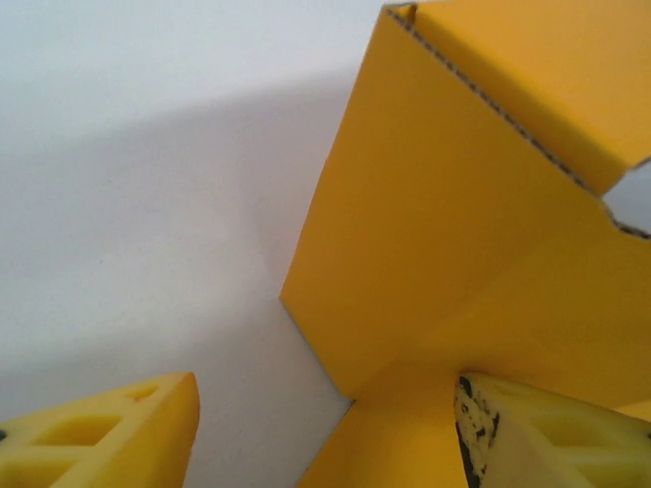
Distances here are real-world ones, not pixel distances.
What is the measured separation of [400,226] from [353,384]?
6.3 cm

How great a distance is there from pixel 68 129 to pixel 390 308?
0.130 metres

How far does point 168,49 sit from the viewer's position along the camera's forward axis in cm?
17.7

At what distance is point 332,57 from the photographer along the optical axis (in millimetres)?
219

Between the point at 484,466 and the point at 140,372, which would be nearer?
the point at 484,466

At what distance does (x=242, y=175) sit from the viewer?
15.8 cm

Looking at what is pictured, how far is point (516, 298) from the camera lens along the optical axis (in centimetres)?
6.2

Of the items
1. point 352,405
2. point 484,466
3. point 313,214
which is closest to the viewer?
point 484,466

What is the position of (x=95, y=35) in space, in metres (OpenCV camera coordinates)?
(-0.095, -0.088, 0.166)

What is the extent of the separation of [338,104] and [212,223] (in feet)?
0.322

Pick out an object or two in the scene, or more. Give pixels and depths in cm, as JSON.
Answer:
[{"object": "paper box", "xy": [448, 203], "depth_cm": 6.2}]

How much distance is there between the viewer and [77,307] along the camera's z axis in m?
0.115

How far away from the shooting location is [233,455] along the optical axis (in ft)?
0.364

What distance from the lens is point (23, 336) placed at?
4.19 inches

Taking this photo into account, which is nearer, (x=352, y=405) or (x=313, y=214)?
(x=313, y=214)

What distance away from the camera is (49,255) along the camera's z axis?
118 mm

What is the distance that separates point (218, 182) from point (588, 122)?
128 millimetres

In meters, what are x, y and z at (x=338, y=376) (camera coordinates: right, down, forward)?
(0.005, 0.041, 0.124)
